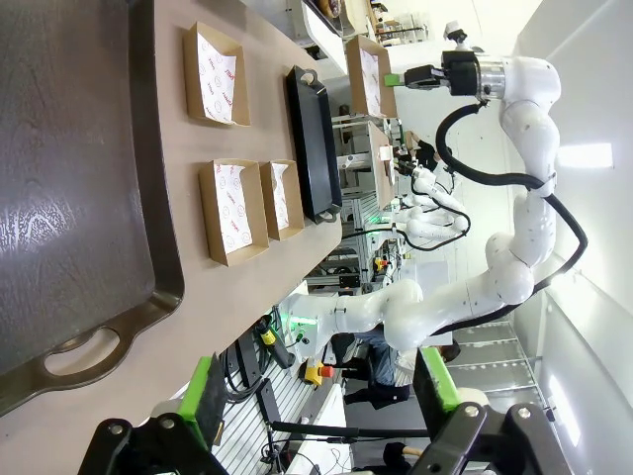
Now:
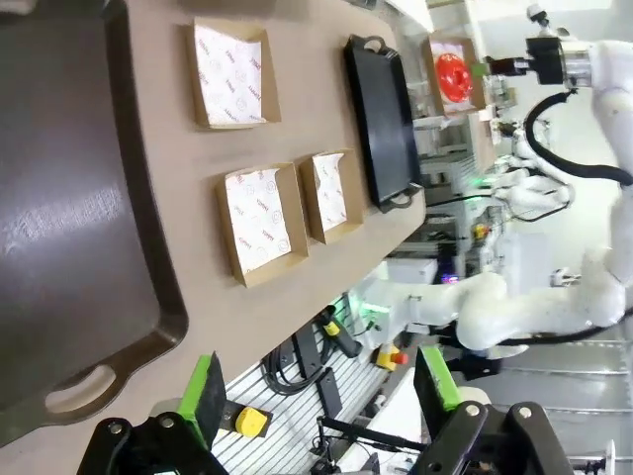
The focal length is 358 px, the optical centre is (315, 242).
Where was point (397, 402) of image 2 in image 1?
[327, 416]
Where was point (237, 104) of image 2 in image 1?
[215, 105]
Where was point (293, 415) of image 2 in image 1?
[240, 424]
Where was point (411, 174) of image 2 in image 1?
[333, 196]
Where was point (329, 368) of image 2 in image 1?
[267, 379]
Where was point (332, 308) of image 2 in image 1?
[269, 317]
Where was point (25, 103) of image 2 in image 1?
[63, 50]
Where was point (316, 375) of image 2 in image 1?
[257, 385]
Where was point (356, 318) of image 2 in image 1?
[286, 331]
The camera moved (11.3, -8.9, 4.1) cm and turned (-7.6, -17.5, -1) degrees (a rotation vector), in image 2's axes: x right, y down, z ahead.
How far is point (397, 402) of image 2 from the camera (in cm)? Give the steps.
In image 1: (327, 416)
Lens distortion: too large to triangulate
Depth ≈ 114.2 cm
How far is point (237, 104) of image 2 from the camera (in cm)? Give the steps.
In image 1: (215, 105)
Lens distortion: too large to triangulate
Depth ≈ 45.2 cm
